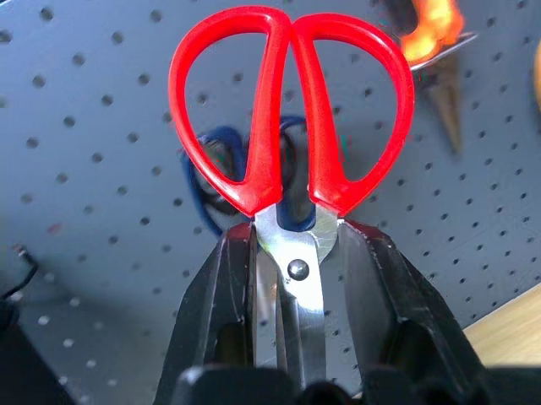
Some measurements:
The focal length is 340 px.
Judging from the image, how far is the point at (27, 236) from the blue scissors @ (287, 168) (inches)? 7.1 inches
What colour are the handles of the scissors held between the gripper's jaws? Bright red
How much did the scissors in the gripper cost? Can't tell from the photo
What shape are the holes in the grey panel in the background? Small and round
